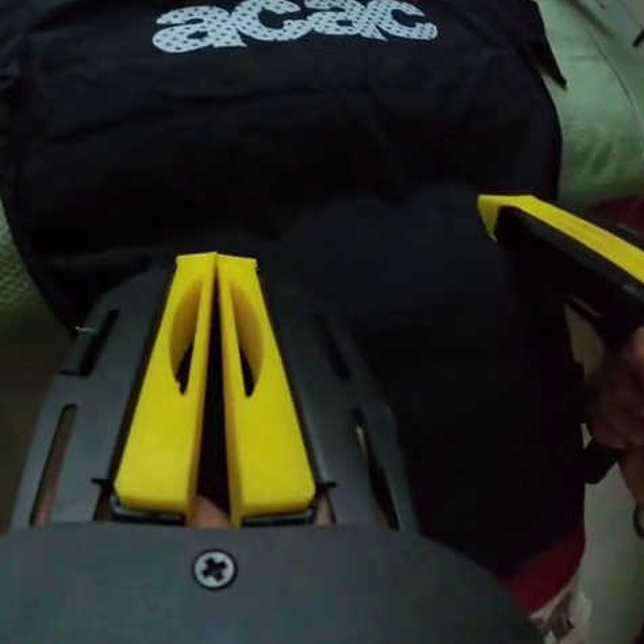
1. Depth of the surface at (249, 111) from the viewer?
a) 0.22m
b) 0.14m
a) 0.22m
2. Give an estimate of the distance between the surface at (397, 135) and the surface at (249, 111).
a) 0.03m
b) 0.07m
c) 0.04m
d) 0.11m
d) 0.11m
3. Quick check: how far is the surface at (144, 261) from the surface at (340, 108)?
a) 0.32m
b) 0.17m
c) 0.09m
b) 0.17m
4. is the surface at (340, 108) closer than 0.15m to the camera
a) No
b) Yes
a) No
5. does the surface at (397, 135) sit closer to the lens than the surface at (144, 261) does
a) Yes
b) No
b) No
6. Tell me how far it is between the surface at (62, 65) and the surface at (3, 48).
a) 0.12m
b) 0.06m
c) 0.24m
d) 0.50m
b) 0.06m
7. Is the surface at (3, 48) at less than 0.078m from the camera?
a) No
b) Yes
a) No
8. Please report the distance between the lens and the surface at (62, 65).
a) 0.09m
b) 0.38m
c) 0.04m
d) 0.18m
d) 0.18m
